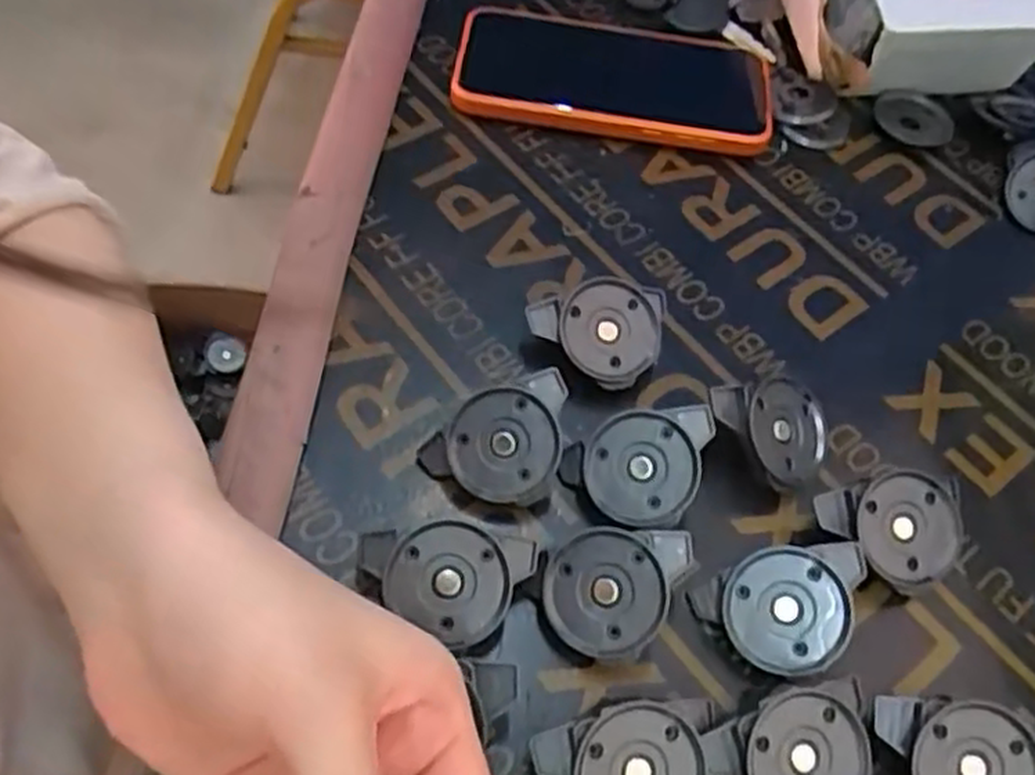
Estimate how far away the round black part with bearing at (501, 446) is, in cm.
32.9
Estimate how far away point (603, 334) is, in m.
0.35
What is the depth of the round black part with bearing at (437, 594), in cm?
29.9
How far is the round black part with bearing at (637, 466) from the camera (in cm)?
33.2
